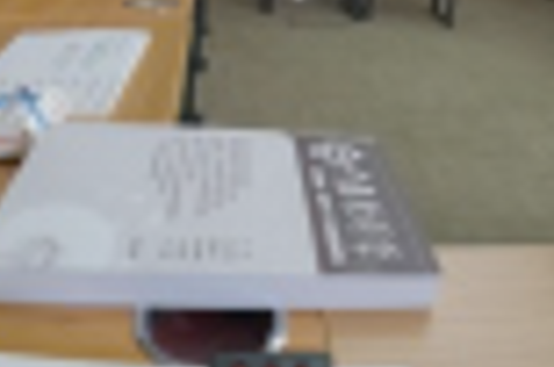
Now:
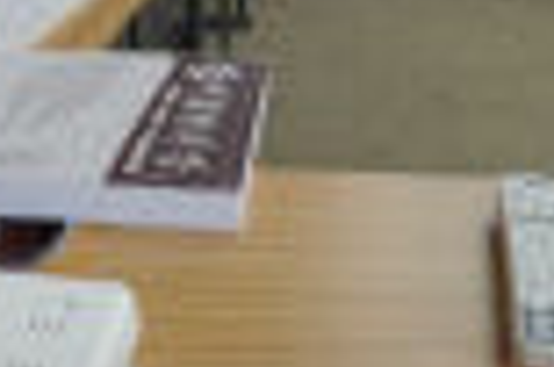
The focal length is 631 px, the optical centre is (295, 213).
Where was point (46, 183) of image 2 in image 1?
[253, 275]
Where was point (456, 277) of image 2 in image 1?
out of view
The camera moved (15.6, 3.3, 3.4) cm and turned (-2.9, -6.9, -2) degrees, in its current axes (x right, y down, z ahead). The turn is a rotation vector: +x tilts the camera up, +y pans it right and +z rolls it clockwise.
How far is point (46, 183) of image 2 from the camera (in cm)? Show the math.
Same point in image 1: (253, 275)
Lens distortion: too large to triangulate
Estimated depth ≈ 32.2 cm
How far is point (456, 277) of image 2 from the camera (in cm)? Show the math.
Same point in image 1: out of view, so can't triangulate
Estimated depth ≈ 30.9 cm
